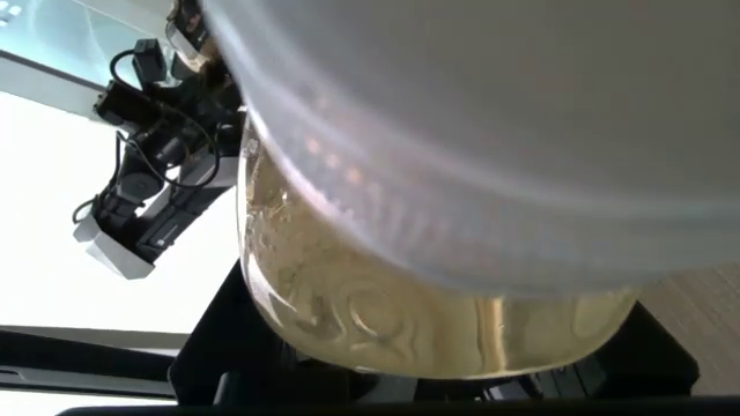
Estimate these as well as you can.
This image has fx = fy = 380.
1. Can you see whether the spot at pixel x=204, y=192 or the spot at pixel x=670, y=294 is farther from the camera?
spot at pixel x=204, y=192
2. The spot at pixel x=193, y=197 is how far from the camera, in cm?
43.7
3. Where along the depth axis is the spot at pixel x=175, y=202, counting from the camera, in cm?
43.9
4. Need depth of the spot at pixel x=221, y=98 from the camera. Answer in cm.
40.3
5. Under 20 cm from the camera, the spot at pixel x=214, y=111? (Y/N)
N
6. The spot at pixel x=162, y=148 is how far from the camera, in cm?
40.7
